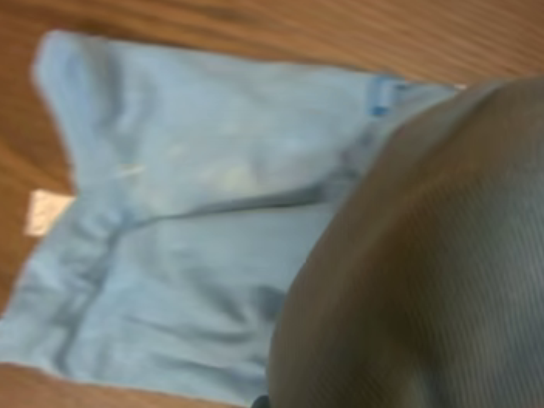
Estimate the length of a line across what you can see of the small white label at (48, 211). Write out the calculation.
True span ≈ 2.4 cm
Opposite edges: (45, 233), (52, 194)
Span in the image = √((52 - 45)² + (233 - 194)²) = 40 px
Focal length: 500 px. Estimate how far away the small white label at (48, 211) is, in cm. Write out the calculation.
Distance from the camera = focal length × true span / span in the image = 500 × 2.4 / 40 = 30.0 cm
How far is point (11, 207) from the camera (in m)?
0.294
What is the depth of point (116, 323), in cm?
29.2
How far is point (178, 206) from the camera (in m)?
0.278
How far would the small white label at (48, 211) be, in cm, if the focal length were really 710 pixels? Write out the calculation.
Distance from the camera = focal length × true span / span in the image = 710 × 2.4 / 40 = 42.6 cm
